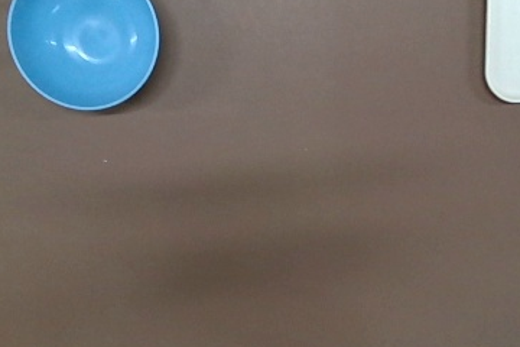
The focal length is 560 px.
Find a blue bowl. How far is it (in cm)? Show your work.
Pixel: (83, 26)
Endpoints: (7, 33), (158, 33)
Size in pixels = 158 − 7 = 151 px
Actual size ≈ 13.1 cm
Depth = focal length × actual size ÷ size in pixels = 560 × 13.1 ÷ 151 = 48.6 cm
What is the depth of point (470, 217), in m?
0.601
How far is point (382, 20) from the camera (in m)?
0.556
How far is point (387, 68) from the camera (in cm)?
56.6
